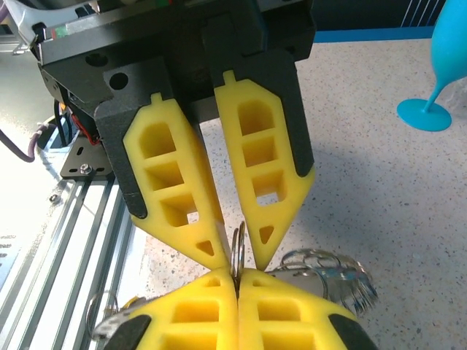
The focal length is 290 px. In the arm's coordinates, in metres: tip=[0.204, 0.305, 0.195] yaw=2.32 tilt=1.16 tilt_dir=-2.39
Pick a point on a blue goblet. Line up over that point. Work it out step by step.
Blue goblet: pixel (438, 73)
Spot straight below the gripper: below the image
Gap right in the image ≈ 0.260 m
Gap up in the image ≈ 0.307 m
Image right, in the arm's axes = (cos(yaw), sin(yaw)) = (cos(2.32), sin(2.32)) = (-0.681, 0.732)
Image up, in the arm's axes = (-sin(yaw), cos(yaw)) = (-0.732, -0.681)
Move = gap right × image right + gap up × image up = 0.260 × (-0.681, 0.732) + 0.307 × (-0.732, -0.681) = (-0.402, -0.019) m
Target = tip + move = (0.204, 0.305) + (-0.402, -0.019) = (-0.198, 0.286) m
Length of the move = √((-0.402)² + (-0.019)²) = 0.402 m
Already lined up (within 0.02 m)? 0.402 ≥ 0.02, so no
